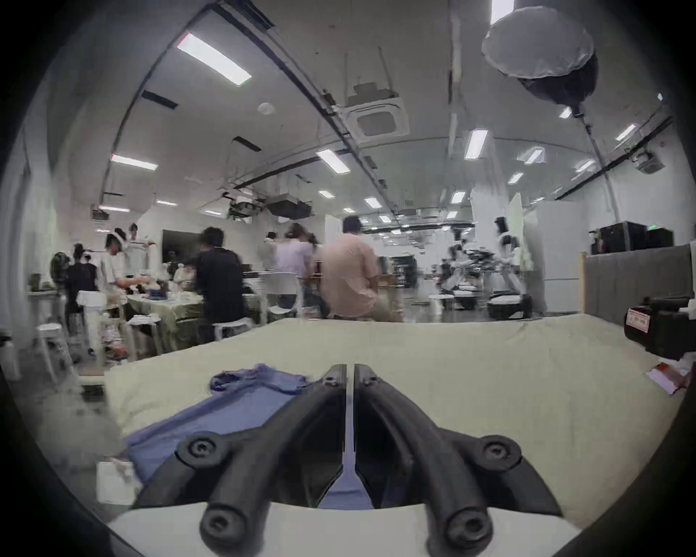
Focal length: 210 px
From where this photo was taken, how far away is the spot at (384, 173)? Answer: Approx. 6.95 m
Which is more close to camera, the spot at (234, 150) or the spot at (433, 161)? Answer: The spot at (234, 150)
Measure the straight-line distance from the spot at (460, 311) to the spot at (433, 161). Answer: Approx. 5.43 m
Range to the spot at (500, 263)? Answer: Approx. 2.50 m
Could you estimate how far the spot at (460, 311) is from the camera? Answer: Approx. 3.32 m
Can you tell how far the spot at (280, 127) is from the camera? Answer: Approx. 4.49 m
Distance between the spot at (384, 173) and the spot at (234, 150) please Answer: Approx. 5.25 m
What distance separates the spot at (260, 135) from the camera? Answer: Approx. 4.64 m
